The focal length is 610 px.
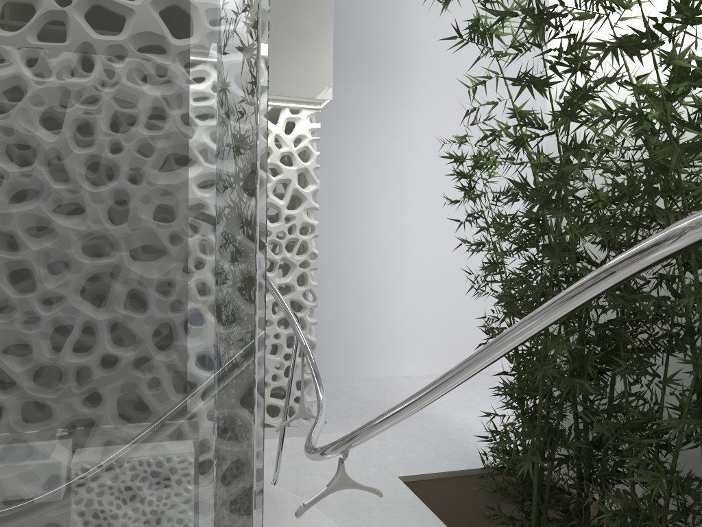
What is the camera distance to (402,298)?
8518mm

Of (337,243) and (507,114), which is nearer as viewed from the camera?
(337,243)

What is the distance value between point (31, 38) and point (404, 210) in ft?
25.3

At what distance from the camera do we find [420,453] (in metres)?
5.38

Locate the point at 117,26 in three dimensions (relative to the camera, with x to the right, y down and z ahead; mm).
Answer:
(-345, -350, 898)

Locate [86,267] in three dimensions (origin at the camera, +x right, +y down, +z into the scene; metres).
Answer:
(-0.39, 0.01, 0.90)

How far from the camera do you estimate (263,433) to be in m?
0.98

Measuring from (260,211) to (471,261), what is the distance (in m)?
8.07

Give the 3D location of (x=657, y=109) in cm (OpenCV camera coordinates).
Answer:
(135, -68, 269)

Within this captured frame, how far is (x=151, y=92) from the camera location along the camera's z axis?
915mm

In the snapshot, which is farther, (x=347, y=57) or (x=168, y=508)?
(x=347, y=57)

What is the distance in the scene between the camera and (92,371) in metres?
0.90

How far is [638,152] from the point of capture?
13.5 feet

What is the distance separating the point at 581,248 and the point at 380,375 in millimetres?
4345

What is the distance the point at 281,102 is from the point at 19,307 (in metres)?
4.98

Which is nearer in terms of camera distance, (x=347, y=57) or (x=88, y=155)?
(x=88, y=155)

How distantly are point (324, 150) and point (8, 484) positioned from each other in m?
7.46

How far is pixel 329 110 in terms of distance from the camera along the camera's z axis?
8.11 meters

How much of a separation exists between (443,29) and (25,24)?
27.6 ft

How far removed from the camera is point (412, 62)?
843 cm

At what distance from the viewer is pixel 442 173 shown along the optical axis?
28.3 feet

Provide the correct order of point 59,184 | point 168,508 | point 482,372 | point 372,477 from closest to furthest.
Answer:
point 59,184
point 168,508
point 372,477
point 482,372

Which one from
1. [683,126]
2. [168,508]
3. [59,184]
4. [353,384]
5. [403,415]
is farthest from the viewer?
[353,384]
